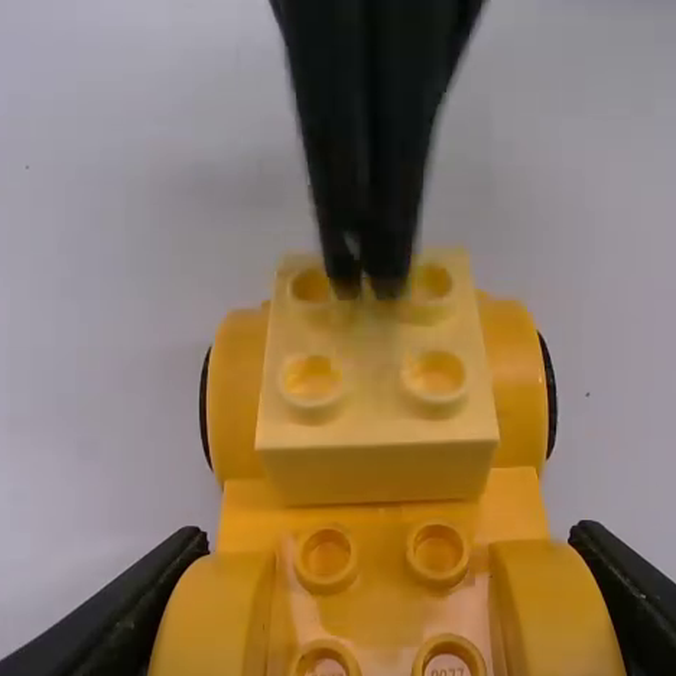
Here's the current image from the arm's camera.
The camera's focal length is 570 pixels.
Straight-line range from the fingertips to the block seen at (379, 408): 3.3 centimetres.
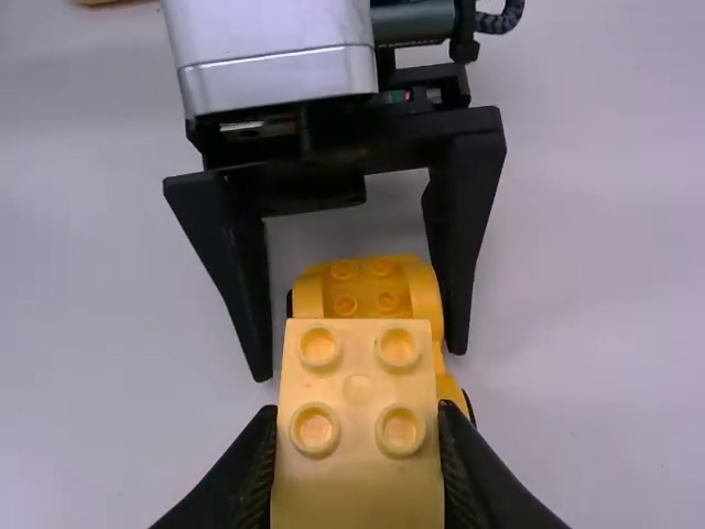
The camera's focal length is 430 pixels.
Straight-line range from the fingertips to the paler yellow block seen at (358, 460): 1.4 centimetres.
